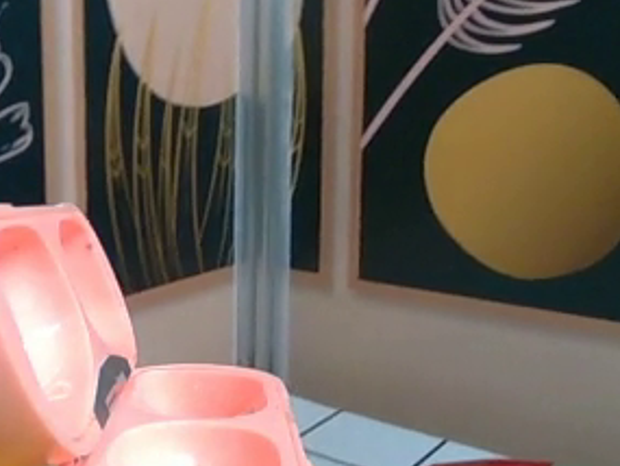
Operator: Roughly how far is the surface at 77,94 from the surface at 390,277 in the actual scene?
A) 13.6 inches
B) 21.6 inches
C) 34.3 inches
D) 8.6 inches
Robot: A) 13.6 inches
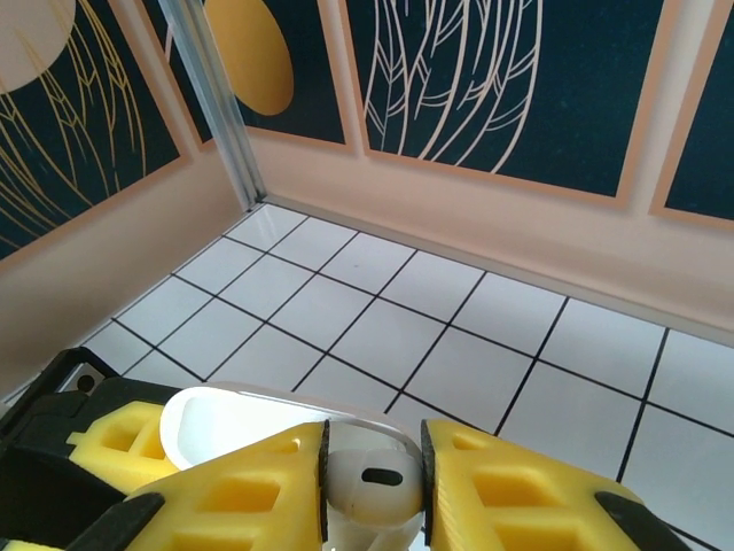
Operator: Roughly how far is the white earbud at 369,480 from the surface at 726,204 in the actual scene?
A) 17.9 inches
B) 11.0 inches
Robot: A) 17.9 inches
